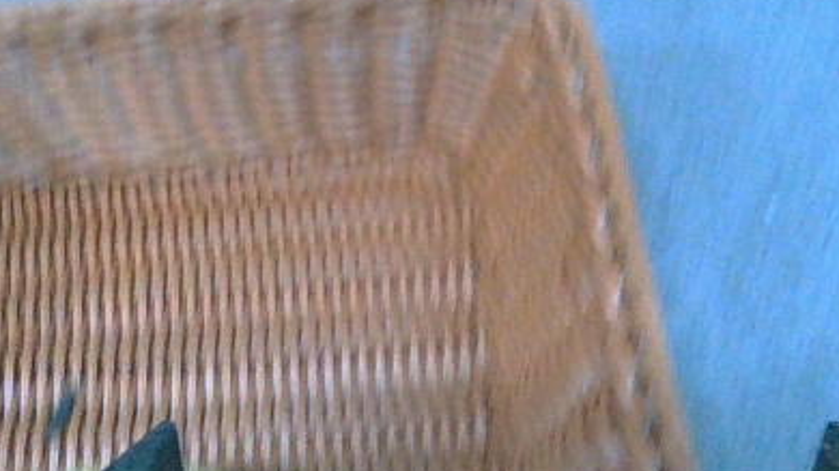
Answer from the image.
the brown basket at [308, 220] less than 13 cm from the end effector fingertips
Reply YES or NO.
NO.
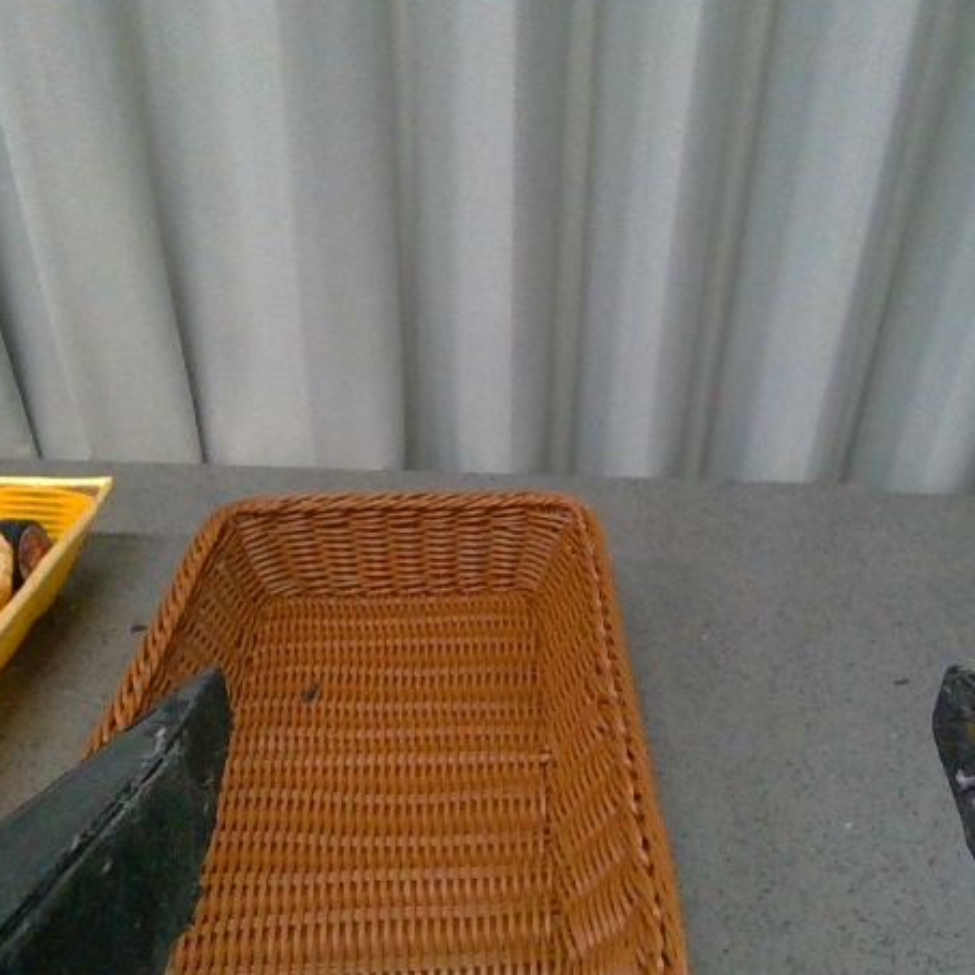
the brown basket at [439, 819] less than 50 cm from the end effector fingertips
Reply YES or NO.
YES.
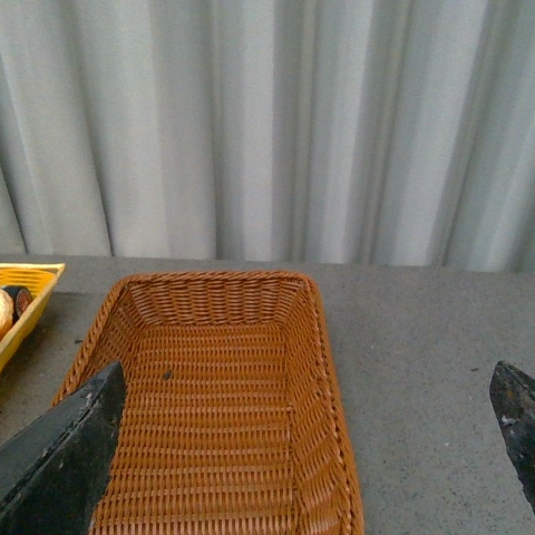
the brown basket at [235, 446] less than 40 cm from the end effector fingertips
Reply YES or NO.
YES.
